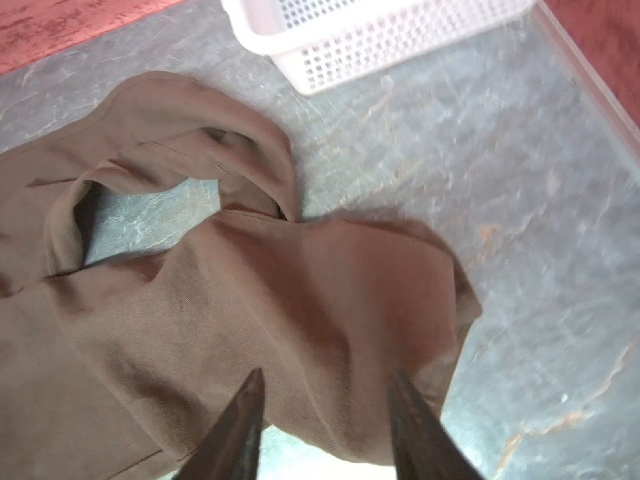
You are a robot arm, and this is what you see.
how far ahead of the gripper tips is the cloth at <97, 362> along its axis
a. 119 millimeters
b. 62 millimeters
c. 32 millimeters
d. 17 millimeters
a
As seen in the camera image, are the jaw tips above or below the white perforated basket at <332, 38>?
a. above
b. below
b
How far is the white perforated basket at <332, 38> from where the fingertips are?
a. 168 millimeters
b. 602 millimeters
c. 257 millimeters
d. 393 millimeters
c
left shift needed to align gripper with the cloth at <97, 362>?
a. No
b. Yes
b
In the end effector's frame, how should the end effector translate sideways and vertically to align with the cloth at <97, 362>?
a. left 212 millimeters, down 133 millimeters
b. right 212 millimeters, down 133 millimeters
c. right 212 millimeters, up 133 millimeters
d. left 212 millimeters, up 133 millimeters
a
